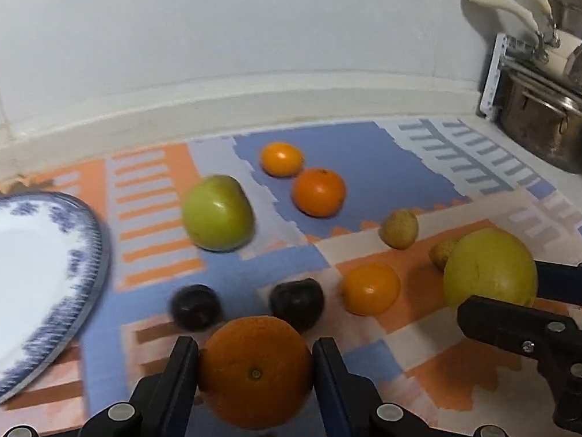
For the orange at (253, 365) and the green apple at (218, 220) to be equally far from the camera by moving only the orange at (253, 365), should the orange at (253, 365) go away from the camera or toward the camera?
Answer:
Away from the camera
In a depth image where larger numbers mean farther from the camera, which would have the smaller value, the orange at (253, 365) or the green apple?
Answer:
The orange
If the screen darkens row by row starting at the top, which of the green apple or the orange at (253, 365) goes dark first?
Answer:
The green apple
